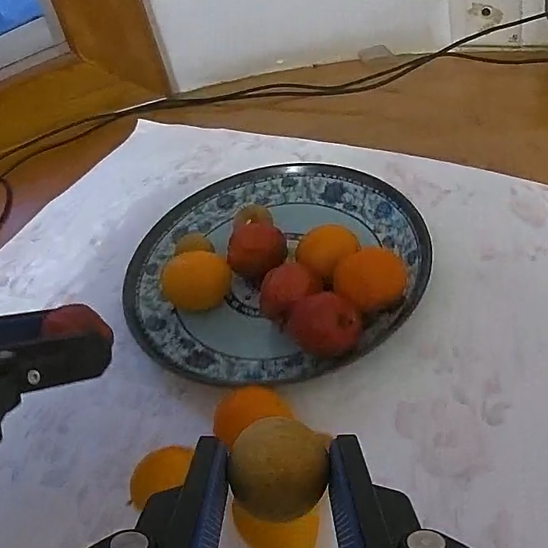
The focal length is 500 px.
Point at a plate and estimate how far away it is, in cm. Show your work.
Location: (228, 344)
Opposite edges: (124, 309), (431, 241)
Size in the image = √((431 − 124)² + (309 − 241)²) = 314 px
Actual size ≈ 17.3 cm
Distance from the camera = focal length × actual size ÷ size in the image = 500 × 17.3 ÷ 314 = 27.5 cm
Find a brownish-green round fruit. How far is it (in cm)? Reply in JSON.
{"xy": [277, 470], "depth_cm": 11.1}
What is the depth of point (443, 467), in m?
0.20
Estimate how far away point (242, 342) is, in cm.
25.6
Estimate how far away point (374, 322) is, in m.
0.24
